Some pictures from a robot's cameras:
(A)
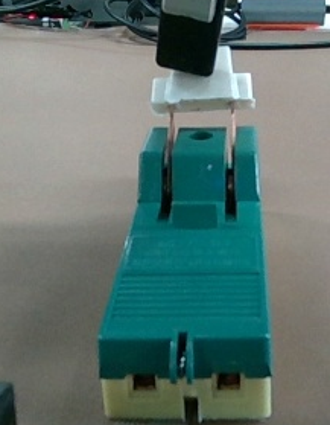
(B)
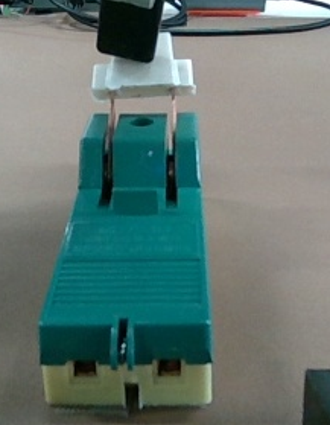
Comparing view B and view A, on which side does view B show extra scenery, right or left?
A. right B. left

A

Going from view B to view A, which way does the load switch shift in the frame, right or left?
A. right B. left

A

